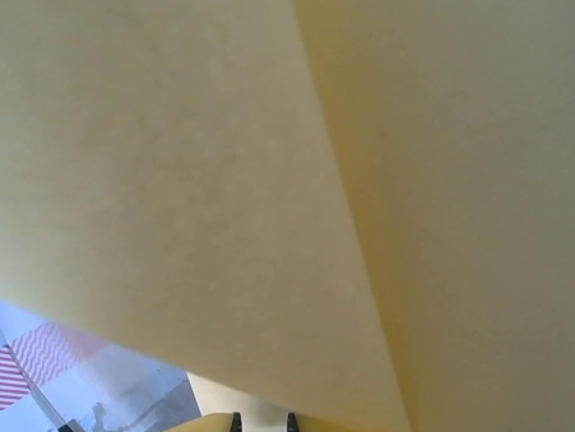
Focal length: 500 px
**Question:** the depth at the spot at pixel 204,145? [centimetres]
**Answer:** That's 6 centimetres.

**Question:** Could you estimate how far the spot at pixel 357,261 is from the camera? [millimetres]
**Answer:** 65 millimetres, roughly.

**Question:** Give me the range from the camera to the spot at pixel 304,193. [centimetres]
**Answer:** Roughly 6 centimetres from the viewpoint.

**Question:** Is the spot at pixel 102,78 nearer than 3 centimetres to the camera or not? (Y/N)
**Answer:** N

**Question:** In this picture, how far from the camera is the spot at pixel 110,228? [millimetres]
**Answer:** About 68 millimetres.

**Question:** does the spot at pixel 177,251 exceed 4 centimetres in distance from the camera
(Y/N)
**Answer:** Y

